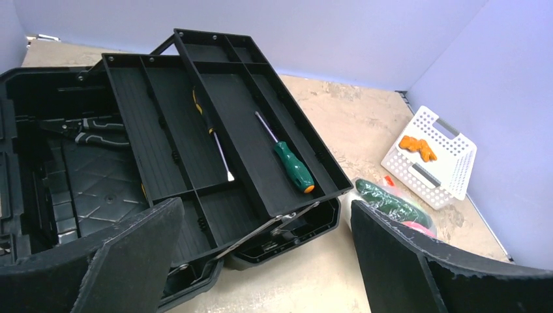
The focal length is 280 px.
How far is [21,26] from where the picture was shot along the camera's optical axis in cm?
60.7

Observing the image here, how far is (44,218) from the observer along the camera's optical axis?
39.0cm

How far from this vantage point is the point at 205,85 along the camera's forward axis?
0.455 meters

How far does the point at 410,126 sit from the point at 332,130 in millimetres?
292

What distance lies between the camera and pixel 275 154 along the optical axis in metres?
0.427

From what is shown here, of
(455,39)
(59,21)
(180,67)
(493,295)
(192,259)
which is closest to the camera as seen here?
(493,295)

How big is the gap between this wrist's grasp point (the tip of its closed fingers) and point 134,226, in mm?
65

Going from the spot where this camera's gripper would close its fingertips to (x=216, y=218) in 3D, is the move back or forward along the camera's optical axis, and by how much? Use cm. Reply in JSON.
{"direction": "forward", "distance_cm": 23.7}

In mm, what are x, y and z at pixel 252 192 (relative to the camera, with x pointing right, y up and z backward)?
(-34, -44, -354)

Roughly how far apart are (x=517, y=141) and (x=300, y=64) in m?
0.659

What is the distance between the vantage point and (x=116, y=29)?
0.667m

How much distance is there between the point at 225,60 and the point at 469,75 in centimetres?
81.8

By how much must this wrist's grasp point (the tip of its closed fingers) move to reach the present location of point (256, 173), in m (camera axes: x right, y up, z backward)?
(-0.025, 0.003, -0.243)

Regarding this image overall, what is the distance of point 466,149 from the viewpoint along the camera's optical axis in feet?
2.860

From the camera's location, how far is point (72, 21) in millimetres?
633

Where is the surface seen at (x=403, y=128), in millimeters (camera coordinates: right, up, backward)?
(409, 96, -930)

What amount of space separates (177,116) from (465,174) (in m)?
0.756

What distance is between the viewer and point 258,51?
54.6 centimetres

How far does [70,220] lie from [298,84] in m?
0.668

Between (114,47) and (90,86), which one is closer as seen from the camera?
(90,86)

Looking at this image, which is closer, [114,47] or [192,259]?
[192,259]

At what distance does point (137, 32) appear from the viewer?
0.687m

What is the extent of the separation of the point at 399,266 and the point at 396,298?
0.011 m

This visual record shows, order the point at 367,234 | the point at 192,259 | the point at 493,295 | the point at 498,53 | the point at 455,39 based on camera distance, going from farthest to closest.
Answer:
the point at 455,39 > the point at 498,53 > the point at 192,259 > the point at 367,234 > the point at 493,295

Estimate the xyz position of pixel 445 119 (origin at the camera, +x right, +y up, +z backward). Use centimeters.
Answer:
(57.9, 13.3, -97.7)

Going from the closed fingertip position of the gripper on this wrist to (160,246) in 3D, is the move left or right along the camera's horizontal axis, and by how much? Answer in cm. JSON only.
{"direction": "left", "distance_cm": 4.4}

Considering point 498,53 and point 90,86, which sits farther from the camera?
point 498,53
